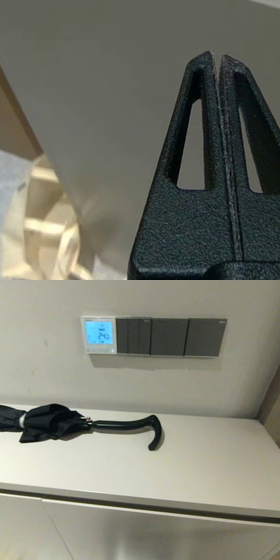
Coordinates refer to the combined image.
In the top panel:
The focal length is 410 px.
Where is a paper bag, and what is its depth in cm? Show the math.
Position in the image: (45, 231)
Endpoints: (0, 258), (78, 222)
Apparent size = sqrt((78 - 0)^2 + (258 - 222)^2) = 86 px
Actual size ≈ 19.4 cm
Distance from the camera = focal length * actual size / apparent size = 410 * 19.4 / 86 = 92.5 cm
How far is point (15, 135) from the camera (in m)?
1.02
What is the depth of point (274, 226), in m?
0.07
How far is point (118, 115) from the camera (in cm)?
55.4
